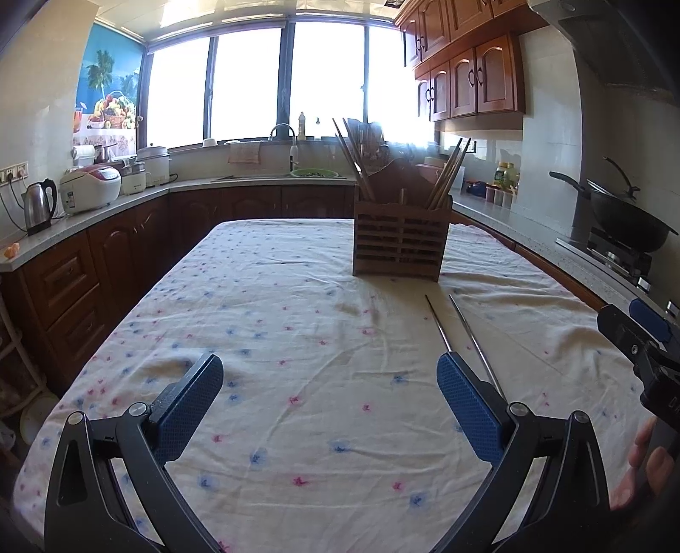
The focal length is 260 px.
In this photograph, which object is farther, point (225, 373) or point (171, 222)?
point (171, 222)

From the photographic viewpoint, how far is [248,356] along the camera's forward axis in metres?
0.234

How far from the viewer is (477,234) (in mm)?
674

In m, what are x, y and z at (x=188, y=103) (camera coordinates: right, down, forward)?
(-1.198, -1.522, 1.656)

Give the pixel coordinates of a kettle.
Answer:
[35, 204]

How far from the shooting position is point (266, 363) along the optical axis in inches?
8.99

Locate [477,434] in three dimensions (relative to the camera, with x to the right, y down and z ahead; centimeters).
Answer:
(5.1, 5.2, 6.6)

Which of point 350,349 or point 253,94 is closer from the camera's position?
point 350,349

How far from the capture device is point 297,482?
0.129m

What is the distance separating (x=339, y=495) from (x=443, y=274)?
15.08 inches

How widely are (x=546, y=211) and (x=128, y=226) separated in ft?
5.920

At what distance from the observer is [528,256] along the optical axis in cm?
53.1

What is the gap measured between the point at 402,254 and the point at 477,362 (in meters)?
0.205

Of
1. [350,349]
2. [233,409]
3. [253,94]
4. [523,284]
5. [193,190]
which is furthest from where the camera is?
[253,94]

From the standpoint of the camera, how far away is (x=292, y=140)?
172.3 cm

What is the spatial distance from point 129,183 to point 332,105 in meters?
1.618

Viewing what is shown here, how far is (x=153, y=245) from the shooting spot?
3.971 feet

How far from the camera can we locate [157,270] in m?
1.264
